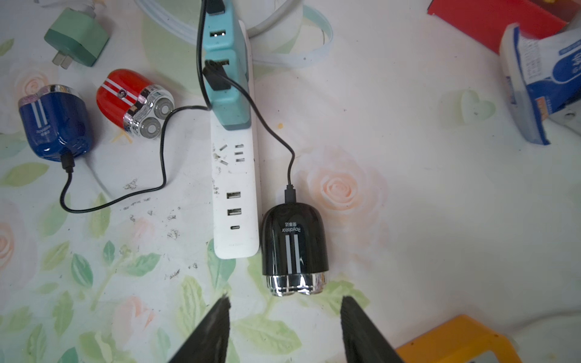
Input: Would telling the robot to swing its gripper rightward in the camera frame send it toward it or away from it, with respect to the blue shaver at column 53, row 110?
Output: away from it
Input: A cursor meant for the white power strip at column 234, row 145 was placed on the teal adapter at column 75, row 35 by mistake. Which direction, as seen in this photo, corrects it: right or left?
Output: right
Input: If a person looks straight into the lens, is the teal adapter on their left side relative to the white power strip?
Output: no
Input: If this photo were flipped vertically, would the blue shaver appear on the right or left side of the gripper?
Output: left
